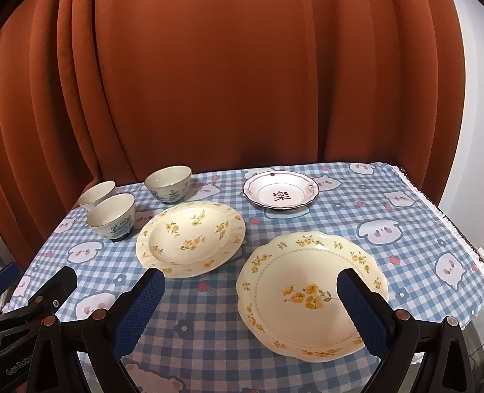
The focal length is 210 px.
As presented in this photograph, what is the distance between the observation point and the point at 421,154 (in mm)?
484

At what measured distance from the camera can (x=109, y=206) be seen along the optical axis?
42.5cm

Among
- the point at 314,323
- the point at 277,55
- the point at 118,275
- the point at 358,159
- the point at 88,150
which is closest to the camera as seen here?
the point at 314,323

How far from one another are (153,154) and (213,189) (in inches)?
9.33

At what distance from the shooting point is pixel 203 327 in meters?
0.236

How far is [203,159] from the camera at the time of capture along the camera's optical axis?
0.622m

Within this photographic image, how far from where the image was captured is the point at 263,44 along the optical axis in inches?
16.85

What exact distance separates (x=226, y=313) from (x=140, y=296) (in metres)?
0.212

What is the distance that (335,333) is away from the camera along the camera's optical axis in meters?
0.200

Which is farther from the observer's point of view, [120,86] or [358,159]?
[358,159]

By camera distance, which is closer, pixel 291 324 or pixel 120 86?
pixel 291 324

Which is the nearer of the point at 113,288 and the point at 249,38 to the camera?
the point at 113,288

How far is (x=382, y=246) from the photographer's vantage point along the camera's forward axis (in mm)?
323

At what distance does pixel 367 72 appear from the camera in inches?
18.20

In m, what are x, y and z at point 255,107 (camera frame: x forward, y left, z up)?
(0.533, -0.034, 0.247)

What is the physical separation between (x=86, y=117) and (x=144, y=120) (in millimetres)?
204

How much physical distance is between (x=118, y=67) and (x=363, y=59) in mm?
712

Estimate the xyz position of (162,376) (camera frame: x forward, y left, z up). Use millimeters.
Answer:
(170, 103, -222)

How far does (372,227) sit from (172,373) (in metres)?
0.443

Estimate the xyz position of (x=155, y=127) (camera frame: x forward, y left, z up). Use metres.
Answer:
(0.551, 0.257, 0.209)

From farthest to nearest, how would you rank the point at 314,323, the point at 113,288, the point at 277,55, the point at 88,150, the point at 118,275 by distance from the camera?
1. the point at 88,150
2. the point at 277,55
3. the point at 118,275
4. the point at 113,288
5. the point at 314,323

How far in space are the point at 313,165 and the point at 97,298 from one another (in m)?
0.651

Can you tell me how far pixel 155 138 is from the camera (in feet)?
1.881
